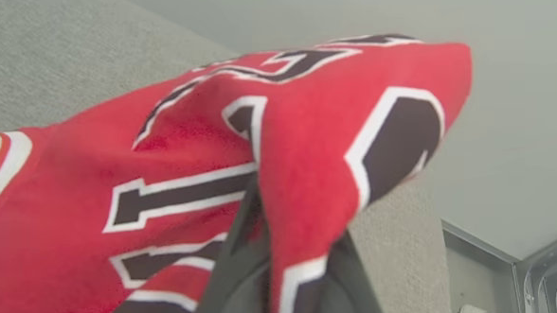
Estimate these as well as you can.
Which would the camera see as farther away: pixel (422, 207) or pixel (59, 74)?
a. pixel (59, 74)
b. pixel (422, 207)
b

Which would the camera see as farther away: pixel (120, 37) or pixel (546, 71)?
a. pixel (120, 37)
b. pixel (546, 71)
b

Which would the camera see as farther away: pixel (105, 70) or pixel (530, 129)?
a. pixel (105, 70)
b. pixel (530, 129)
b

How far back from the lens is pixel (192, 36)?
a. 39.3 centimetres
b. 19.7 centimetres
a

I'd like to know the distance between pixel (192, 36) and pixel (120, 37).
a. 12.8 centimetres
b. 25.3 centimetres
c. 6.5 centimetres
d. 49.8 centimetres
c

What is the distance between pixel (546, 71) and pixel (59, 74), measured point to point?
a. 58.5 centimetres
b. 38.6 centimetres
a

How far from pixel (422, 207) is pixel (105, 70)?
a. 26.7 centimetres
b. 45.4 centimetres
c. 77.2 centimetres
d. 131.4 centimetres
a

